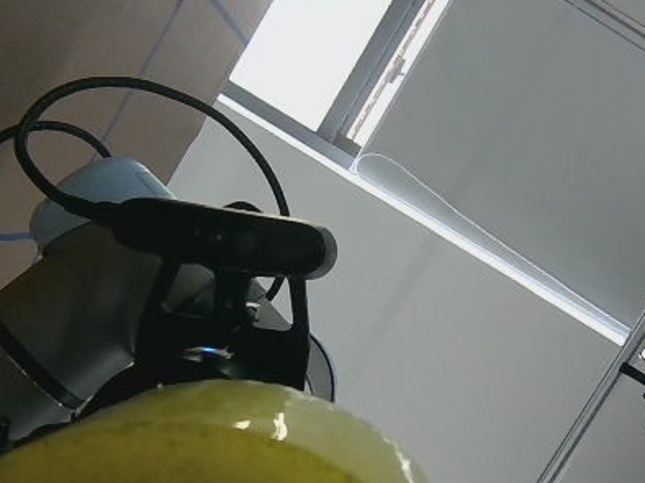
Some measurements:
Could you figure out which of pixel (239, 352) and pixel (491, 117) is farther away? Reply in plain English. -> That would be pixel (491, 117).
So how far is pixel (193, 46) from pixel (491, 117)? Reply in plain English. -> Best guess: 158.1 centimetres.
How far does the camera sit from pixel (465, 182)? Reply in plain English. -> It's 258.6 centimetres away.
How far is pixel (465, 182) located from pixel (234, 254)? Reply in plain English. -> Somewhere around 232.5 centimetres.
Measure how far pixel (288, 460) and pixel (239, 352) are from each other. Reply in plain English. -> Just about 22.4 centimetres.
